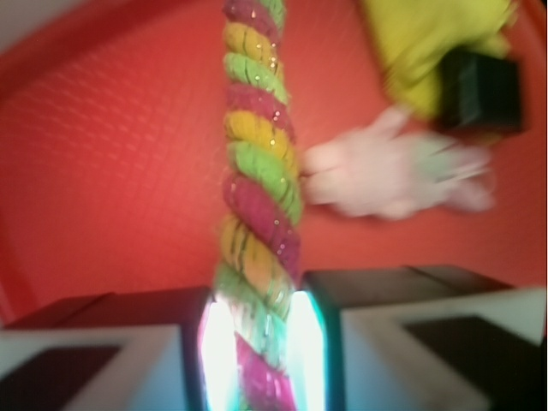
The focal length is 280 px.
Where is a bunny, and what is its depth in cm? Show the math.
Location: (385, 176)
Edge pixels: (392, 107), (402, 218)
Apparent size = sqrt((402 - 392)^2 + (218 - 107)^2) = 111 px
Physical size ≈ 5.2 cm
Depth = focal length * physical size / apparent size = 280 * 5.2 / 111 = 13.1 cm
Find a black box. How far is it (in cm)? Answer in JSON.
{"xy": [479, 89], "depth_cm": 13.3}
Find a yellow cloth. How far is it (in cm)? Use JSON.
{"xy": [424, 42], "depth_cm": 13.8}
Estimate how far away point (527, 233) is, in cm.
16.0
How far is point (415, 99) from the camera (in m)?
0.152
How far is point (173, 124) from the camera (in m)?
0.155
